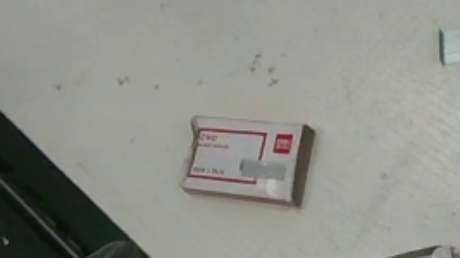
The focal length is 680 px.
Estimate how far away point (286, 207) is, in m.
0.34
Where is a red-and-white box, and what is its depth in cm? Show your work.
Location: (242, 159)
Edges: (242, 197), (252, 120)
Size in the image = sqrt((252 - 242)^2 + (197 - 120)^2) = 78 px
Actual size: about 3.9 cm
Depth = focal length * actual size / size in the image = 680 * 3.9 / 78 = 34.0 cm
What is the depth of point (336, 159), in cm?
32.9
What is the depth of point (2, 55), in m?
0.45
